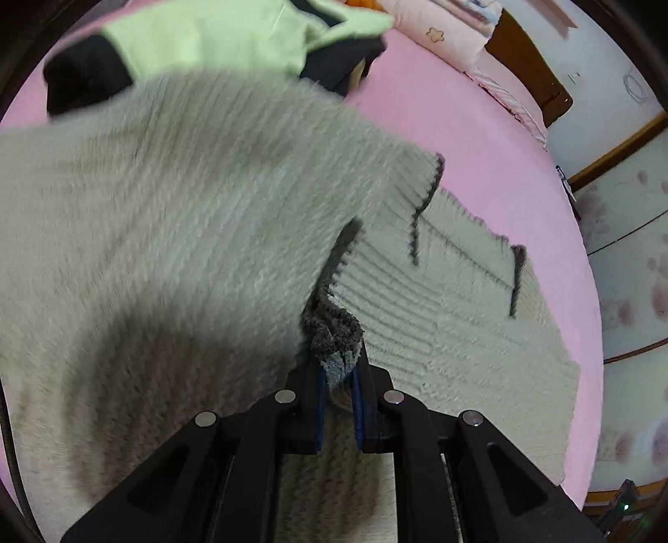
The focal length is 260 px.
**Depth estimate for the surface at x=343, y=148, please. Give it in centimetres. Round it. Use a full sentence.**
The estimated depth of the surface at x=343, y=148 from the camera is 14 centimetres.

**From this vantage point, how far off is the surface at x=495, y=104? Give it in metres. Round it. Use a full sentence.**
In this image, the depth of the surface at x=495, y=104 is roughly 0.71 metres.

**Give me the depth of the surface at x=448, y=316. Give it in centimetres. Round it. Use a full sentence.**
The camera is separated from the surface at x=448, y=316 by 17 centimetres.

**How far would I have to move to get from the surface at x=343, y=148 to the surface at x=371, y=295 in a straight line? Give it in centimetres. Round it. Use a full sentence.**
The estimated distance from the surface at x=371, y=295 to the surface at x=343, y=148 is 9 centimetres.

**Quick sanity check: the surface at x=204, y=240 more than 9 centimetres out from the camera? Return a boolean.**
true

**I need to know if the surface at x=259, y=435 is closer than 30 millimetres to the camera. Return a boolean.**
false

